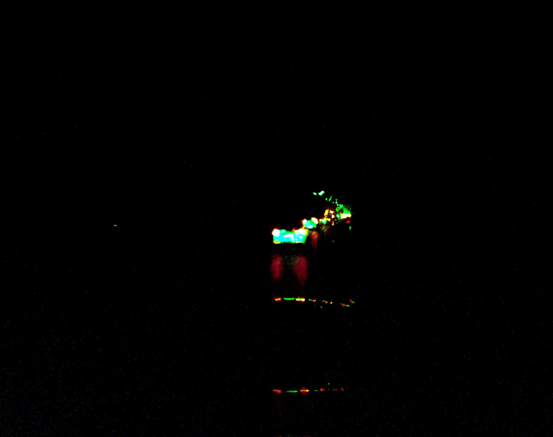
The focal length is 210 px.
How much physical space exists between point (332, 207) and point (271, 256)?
176 feet

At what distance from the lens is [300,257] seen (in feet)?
26.4

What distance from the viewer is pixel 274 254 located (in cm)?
944

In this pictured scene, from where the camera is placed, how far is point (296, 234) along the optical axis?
32.3 ft

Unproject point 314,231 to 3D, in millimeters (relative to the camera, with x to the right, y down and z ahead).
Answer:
(4061, 1675, 24847)

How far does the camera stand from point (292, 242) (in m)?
9.75

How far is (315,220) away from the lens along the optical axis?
25.2 meters

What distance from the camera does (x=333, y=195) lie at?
195 feet

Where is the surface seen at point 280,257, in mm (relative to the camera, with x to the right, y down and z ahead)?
(-12, 1550, 8189)

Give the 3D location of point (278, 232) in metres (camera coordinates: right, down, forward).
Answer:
(-0.08, 0.70, 9.91)

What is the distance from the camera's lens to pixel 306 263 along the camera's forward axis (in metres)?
7.05

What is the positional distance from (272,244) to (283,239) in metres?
0.54

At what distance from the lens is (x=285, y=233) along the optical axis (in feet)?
32.4

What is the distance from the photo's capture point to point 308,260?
766cm
